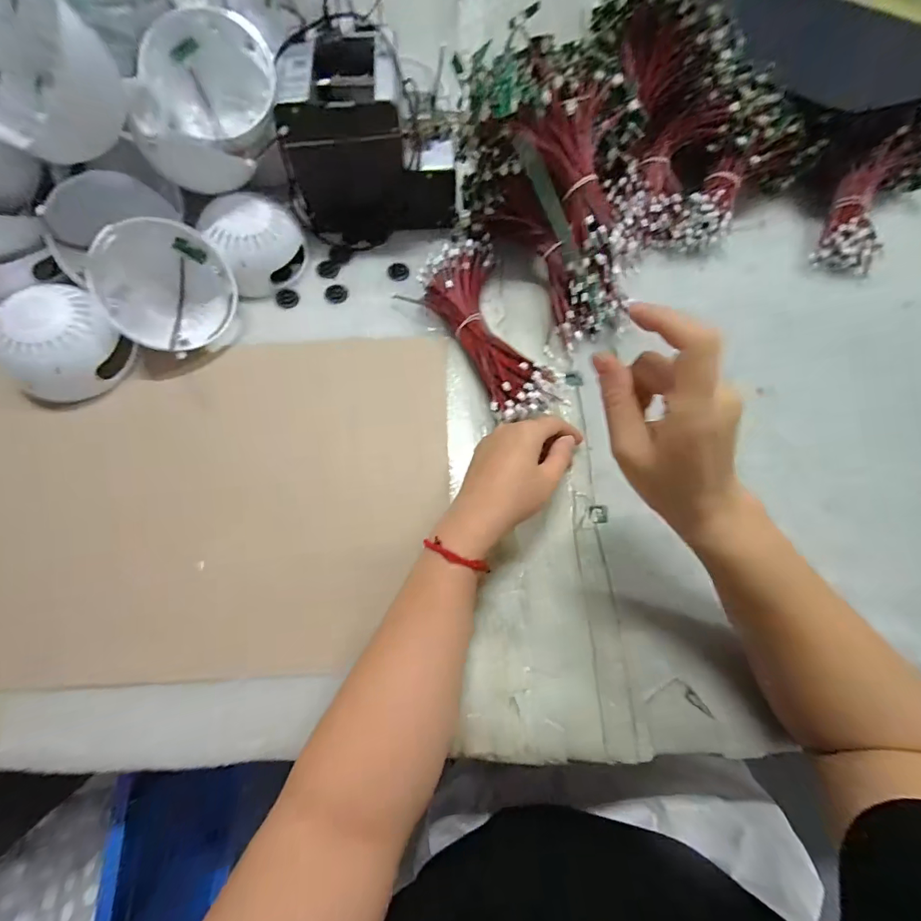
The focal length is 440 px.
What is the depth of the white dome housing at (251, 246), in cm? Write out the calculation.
Opposite edges: (227, 194), (286, 286)
Real size: about 11.8 cm
Apparent size = sqrt((286 - 227)^2 + (286 - 194)^2) = 109 px
Depth = focal length * real size / apparent size = 440 * 11.8 / 109 = 47.6 cm
